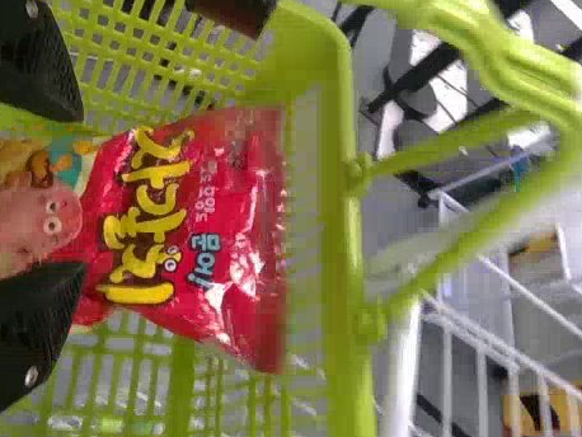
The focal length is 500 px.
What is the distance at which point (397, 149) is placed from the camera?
201.3cm

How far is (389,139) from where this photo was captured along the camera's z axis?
201.9 centimetres

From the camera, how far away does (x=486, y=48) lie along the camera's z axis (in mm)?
149

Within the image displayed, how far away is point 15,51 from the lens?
0.427 feet

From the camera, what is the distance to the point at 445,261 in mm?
208

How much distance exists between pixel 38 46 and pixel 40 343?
0.281 ft

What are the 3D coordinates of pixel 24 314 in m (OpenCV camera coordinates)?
(-0.071, 0.026, 0.130)

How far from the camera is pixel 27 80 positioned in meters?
0.138

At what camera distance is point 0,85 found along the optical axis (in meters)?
0.138

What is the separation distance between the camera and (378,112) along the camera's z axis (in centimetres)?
206.5

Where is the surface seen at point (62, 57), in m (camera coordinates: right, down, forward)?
(-0.071, -0.050, 0.149)

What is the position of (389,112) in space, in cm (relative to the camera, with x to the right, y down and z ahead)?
(41.2, -44.9, 211.0)

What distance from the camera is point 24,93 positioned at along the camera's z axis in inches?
5.70

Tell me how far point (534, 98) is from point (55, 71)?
0.491 ft

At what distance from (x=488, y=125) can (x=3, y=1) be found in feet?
0.588
